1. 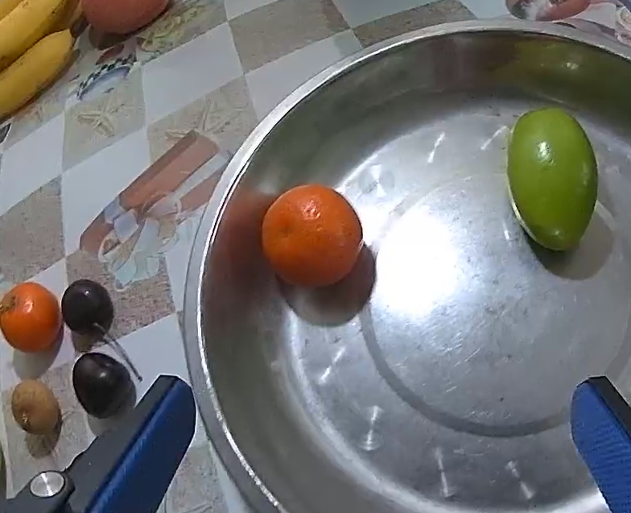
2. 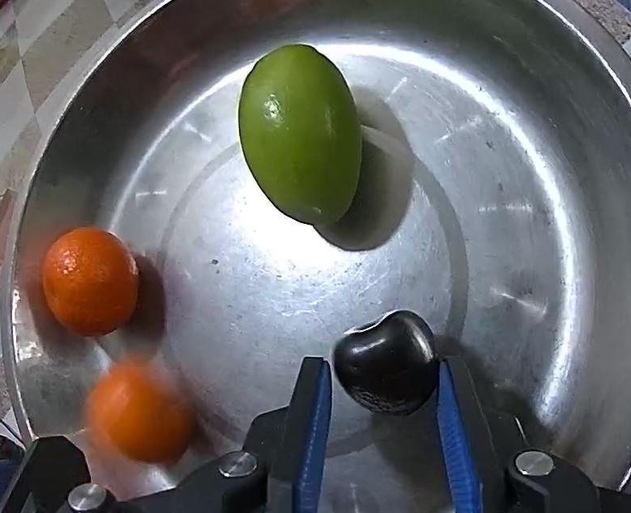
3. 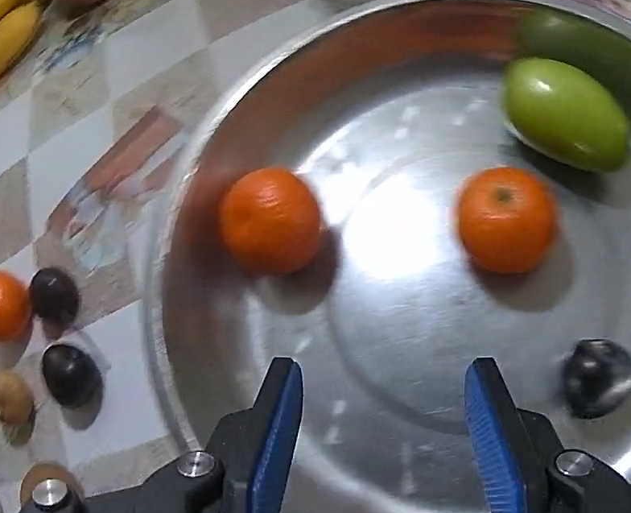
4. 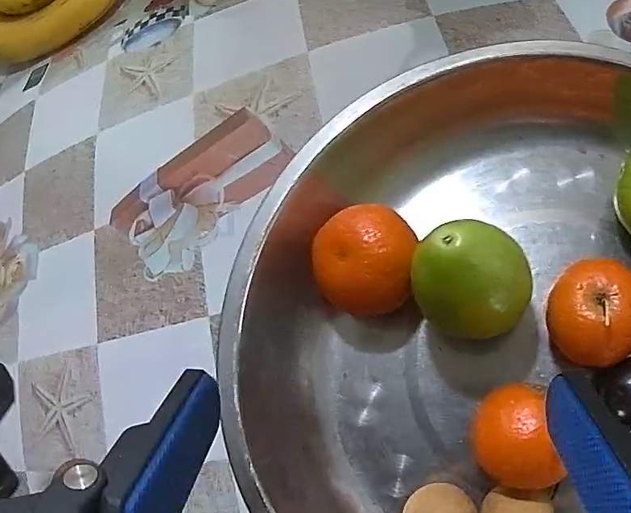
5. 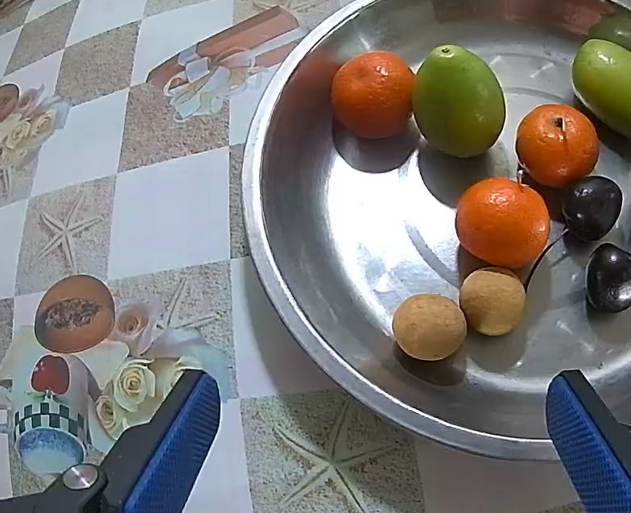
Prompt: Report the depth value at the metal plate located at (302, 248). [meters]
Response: Estimated at 0.192 meters.

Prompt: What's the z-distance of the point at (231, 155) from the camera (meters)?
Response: Depth: 0.235 meters.

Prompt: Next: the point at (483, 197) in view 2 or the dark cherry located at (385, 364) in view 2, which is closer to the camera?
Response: The dark cherry located at (385, 364) in view 2 is in front.

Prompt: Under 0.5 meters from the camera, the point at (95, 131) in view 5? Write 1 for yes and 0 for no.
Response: 1

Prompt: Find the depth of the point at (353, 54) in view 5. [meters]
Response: 0.221 meters or so.

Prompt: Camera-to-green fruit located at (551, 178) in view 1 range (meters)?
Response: It's roughly 0.158 meters from the lens.

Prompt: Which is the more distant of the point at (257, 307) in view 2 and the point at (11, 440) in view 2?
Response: The point at (11, 440) in view 2 is deeper.

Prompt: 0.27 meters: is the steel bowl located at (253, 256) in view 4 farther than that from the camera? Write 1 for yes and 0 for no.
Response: 0

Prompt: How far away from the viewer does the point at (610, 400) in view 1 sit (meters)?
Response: That's 0.088 meters.

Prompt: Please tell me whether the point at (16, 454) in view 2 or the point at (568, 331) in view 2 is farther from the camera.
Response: It's the point at (16, 454) in view 2.

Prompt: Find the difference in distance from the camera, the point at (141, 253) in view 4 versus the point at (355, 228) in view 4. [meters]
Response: Something like 0.065 meters.

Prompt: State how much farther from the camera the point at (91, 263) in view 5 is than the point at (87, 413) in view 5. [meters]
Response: 0.031 meters behind.

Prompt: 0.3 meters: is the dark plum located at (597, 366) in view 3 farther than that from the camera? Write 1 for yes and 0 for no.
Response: 0

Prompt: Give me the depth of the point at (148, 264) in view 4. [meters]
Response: Looks like 0.226 meters.

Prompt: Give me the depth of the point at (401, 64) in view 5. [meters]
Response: The point at (401, 64) in view 5 sits about 0.200 meters away.

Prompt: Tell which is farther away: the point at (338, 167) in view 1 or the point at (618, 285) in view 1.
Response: That would be the point at (338, 167) in view 1.

